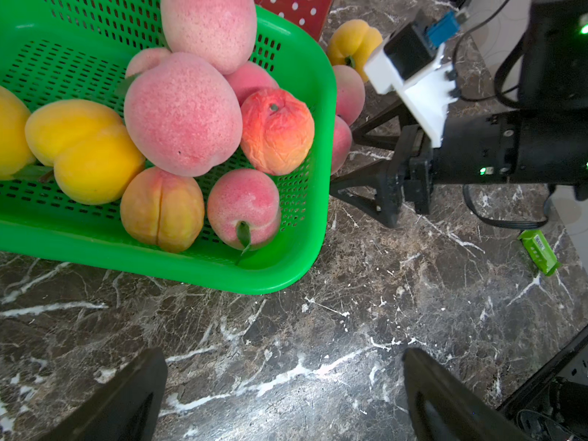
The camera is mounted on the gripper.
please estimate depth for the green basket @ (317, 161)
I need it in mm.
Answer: Roughly 237 millimeters.
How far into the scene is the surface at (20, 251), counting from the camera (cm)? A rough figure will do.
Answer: Estimated at 14 centimeters.
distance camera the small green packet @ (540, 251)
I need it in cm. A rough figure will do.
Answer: It's 46 centimeters away.
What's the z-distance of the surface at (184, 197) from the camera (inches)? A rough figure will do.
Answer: The surface at (184, 197) sits about 8 inches away.
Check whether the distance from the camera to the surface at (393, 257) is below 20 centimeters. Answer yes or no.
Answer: no
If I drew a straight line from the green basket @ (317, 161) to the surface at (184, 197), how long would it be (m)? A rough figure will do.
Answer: Close to 0.12 meters.
